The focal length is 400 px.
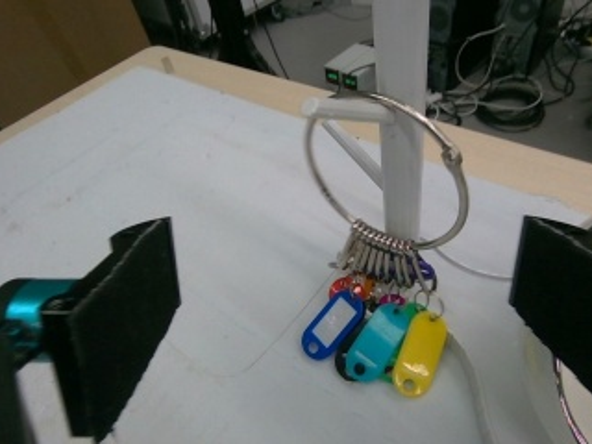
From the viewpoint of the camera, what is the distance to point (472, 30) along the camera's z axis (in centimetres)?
145.6

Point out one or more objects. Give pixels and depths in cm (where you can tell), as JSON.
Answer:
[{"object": "white stand", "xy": [400, 56], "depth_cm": 14.9}, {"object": "metal key ring", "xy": [463, 189]}]

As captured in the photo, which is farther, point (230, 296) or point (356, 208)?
point (356, 208)

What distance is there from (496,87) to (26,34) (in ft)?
5.818

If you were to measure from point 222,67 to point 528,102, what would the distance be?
1.241 m

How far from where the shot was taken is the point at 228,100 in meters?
0.474

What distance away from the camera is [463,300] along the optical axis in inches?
9.39

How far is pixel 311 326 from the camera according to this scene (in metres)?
0.245

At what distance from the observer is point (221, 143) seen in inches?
16.46

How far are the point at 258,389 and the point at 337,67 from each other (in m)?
1.459

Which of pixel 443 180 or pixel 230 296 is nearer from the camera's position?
pixel 230 296

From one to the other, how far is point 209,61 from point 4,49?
4.549 feet

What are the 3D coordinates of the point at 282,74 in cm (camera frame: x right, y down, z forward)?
(-6.1, -65.7, 179.4)

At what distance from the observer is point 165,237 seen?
0.310 ft

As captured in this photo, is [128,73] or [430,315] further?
[128,73]

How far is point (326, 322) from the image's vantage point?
0.242 meters

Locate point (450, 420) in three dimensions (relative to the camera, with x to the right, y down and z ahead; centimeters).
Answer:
(8.1, 10.4, 20.8)

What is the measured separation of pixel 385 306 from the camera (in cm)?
23.7
